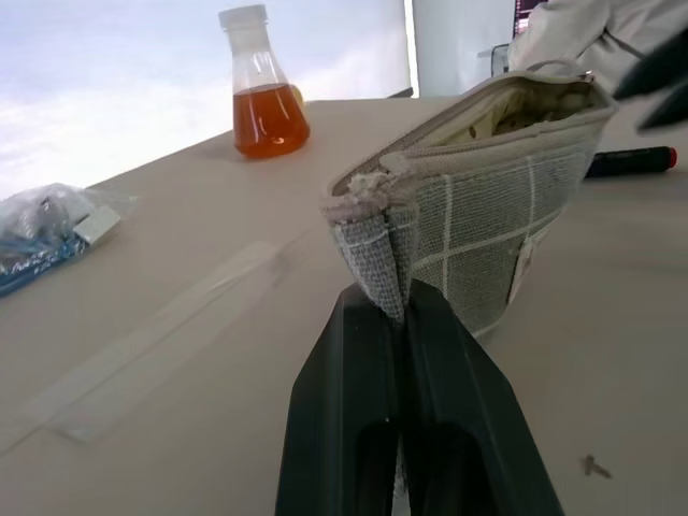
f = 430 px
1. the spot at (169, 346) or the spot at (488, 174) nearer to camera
The spot at (488, 174).
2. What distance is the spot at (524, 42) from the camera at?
92.3 cm.
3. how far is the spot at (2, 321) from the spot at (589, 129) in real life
42.3 cm.
